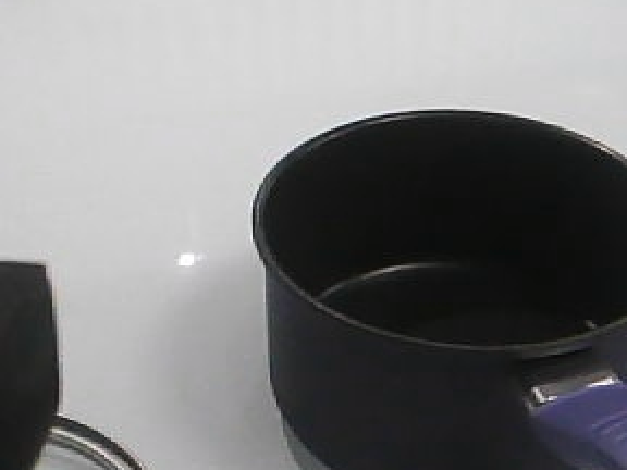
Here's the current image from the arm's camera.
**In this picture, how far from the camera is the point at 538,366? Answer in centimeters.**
35.2cm

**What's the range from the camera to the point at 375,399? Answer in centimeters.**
38.2cm

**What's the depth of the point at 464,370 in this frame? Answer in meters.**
0.359m

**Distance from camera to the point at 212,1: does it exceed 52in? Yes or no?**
No

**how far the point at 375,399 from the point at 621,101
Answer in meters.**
0.379m

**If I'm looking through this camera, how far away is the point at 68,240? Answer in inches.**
22.1in

